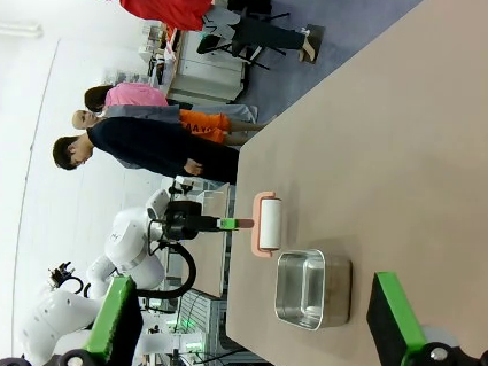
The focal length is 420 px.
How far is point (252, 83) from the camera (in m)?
4.220
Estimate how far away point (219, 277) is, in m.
2.033
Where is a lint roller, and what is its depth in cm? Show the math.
Position in the image: (268, 207)
Edges: (265, 257), (268, 192)
Apparent size = √((268 − 265)² + (257 − 192)²) = 65 px
True size ≈ 13.6 cm
Depth = focal length × true size ÷ apparent size = 420 × 13.6 ÷ 65 = 87.9 cm
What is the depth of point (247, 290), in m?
1.061
